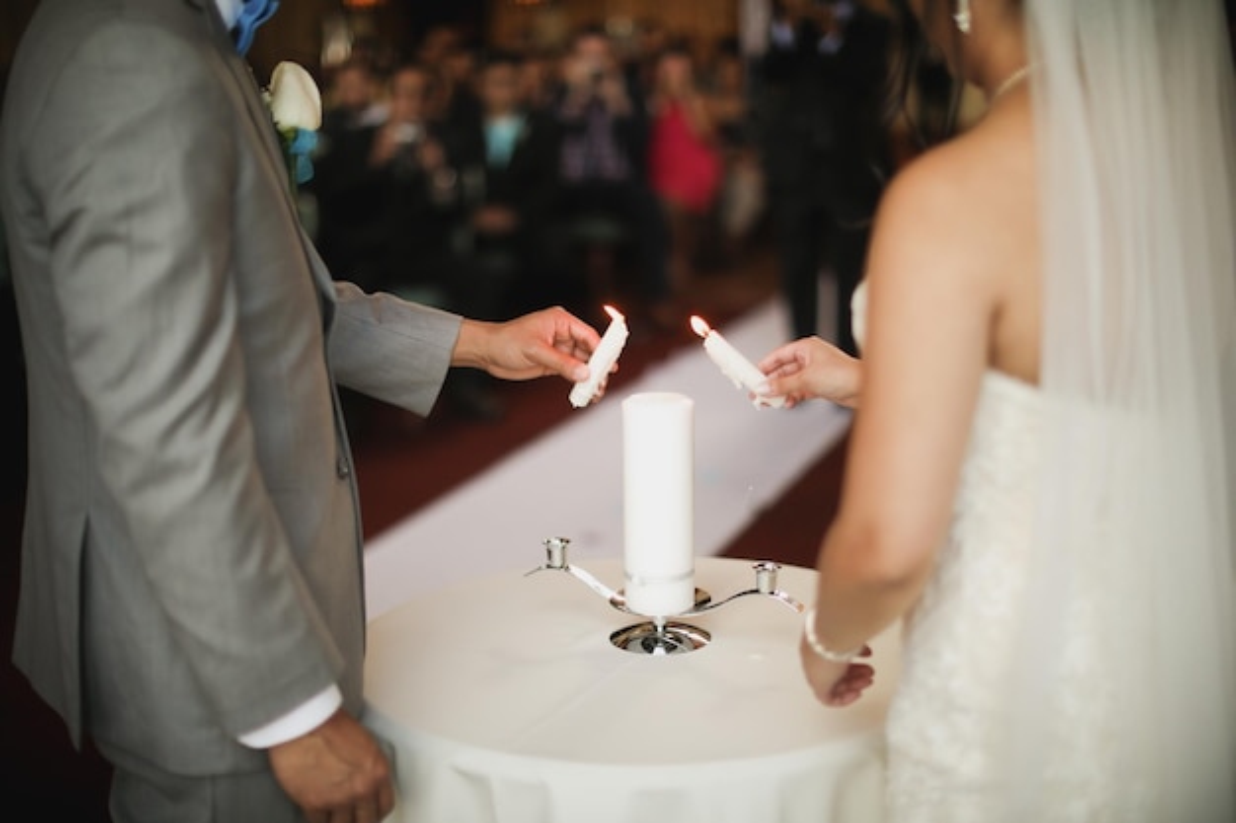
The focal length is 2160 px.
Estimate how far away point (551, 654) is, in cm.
225.6
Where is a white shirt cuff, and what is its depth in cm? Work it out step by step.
Position in the image: (297, 721)
Opposite edges: (245, 745), (342, 695)
Span in the image = sqrt((342 - 245)**2 + (745 - 695)**2) = 109 px
Real span ~ 9.5 cm
Distance from the camera = focal length * real span / span in the image = 2160 * 9.5 / 109 = 188.3 cm
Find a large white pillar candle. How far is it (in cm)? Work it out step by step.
Position in the image: (658, 502)
Opposite edges: (658, 393), (660, 616)
Span in the image = sqrt((660 - 658)**2 + (616 - 393)**2) = 223 px
Real span ~ 22.2 cm
Distance from the camera = focal length * real span / span in the image = 2160 * 22.2 / 223 = 215.0 cm
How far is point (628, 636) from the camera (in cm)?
229.0
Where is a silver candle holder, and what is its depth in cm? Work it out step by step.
Position in the image: (662, 624)
Opposite edges: (524, 575), (804, 610)
Span in the image = sqrt((804 - 524)**2 + (610 - 575)**2) = 282 px
Real span ~ 29.8 cm
Distance from the camera = focal length * real span / span in the image = 2160 * 29.8 / 282 = 228.3 cm
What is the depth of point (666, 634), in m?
2.28
